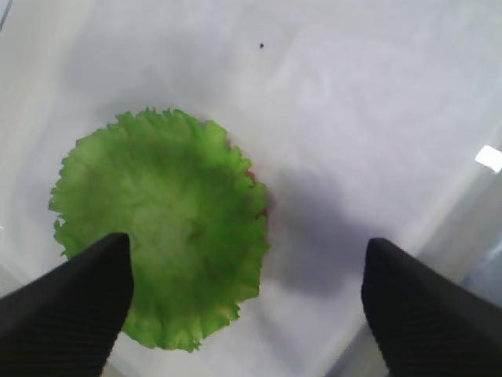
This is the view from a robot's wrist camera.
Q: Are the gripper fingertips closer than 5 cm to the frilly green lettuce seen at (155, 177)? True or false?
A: False.
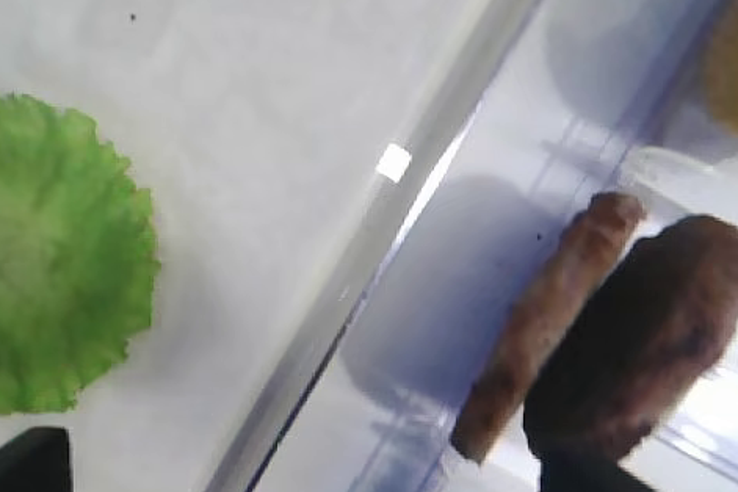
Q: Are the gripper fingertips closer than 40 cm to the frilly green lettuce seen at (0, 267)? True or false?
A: True.
